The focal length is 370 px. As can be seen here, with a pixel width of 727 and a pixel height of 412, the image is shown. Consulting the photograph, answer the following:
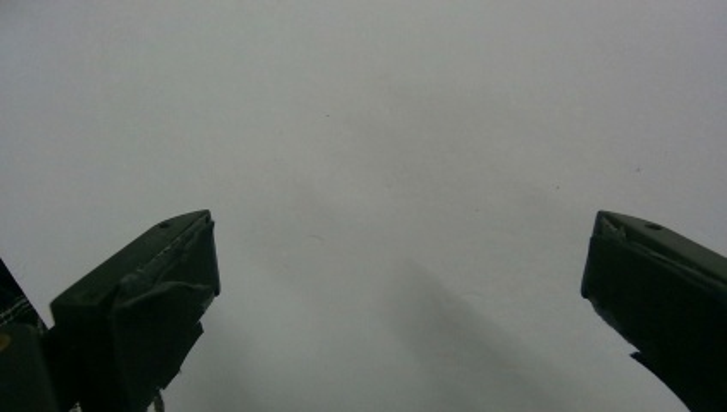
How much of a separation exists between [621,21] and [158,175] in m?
0.261

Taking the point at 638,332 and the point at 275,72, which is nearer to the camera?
the point at 638,332

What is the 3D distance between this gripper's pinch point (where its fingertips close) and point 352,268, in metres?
0.050

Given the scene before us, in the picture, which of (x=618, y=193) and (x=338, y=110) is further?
(x=338, y=110)

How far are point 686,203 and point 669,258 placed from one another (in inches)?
4.80

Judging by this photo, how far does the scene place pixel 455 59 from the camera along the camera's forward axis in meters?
0.202

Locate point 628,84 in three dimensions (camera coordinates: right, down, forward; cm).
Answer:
(13.3, -6.0, 18.6)

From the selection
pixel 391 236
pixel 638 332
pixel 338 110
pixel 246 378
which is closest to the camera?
pixel 638 332

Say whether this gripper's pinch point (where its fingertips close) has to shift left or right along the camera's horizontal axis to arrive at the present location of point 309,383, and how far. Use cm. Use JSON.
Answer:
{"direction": "left", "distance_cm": 2.9}

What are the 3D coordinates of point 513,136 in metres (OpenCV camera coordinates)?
(0.072, -0.033, 0.178)

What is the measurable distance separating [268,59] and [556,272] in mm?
185

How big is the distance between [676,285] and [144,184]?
203 mm

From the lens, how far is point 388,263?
0.156 m

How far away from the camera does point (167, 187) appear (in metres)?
0.182

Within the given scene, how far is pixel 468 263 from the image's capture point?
0.153 m

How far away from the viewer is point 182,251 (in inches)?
2.90

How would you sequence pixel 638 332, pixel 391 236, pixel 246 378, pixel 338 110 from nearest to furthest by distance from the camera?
1. pixel 638 332
2. pixel 246 378
3. pixel 391 236
4. pixel 338 110

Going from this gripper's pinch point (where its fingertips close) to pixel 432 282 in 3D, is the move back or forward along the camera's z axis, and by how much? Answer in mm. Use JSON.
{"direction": "forward", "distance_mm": 39}

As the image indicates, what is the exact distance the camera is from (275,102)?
200 millimetres

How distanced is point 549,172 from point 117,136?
0.721 ft

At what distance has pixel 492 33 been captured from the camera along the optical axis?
0.208 metres

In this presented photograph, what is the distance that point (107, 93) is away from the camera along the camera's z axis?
21.4 cm

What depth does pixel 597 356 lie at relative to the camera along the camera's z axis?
13.5 centimetres

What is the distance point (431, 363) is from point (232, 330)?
0.260 feet

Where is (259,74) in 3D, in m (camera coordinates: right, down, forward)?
(-0.058, -0.074, 0.210)

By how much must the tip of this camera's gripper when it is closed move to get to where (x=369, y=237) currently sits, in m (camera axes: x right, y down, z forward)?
(-0.006, 0.007, 0.050)
